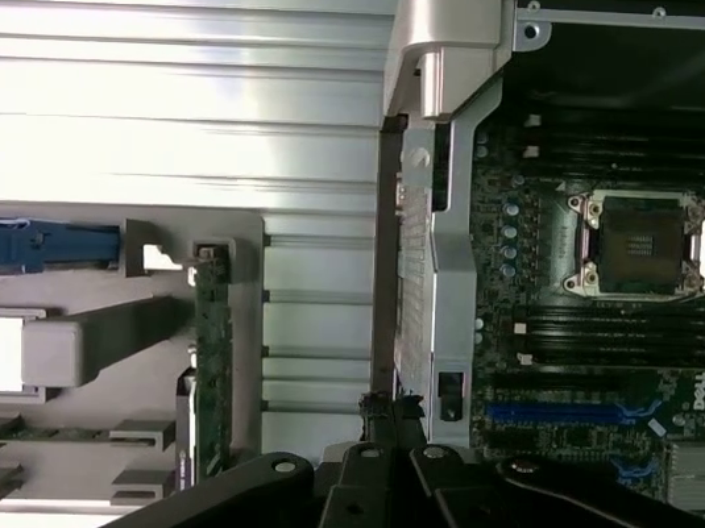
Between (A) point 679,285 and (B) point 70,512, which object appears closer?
(A) point 679,285

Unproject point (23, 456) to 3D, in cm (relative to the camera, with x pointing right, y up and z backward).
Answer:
(-23.3, -13.6, -36.8)

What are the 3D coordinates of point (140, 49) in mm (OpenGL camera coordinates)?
(-149, 151, -365)

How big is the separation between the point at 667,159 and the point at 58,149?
424 mm

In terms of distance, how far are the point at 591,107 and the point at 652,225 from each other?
91mm

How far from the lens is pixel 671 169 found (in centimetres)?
34.7

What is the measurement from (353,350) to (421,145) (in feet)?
0.630

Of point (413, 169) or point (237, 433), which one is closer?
point (413, 169)

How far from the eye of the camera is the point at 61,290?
1.196 feet

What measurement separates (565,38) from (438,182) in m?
0.084

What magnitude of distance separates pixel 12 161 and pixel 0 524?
263 millimetres

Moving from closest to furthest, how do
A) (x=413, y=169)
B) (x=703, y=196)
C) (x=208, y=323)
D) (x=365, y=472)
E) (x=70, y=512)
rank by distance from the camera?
(x=365, y=472)
(x=413, y=169)
(x=208, y=323)
(x=703, y=196)
(x=70, y=512)

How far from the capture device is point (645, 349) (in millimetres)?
350

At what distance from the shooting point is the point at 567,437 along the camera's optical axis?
0.355 m

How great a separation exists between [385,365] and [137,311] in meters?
0.162

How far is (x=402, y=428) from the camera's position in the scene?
134 millimetres

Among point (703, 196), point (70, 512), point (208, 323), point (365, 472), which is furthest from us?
point (70, 512)

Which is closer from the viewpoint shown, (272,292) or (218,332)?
(218,332)

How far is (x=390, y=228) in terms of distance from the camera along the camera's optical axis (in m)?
0.351

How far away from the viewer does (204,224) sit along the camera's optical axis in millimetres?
365

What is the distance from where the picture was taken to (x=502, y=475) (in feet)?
0.329

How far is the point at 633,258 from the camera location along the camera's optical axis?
1.144ft

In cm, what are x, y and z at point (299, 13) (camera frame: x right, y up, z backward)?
(-3.7, 17.6, -36.3)
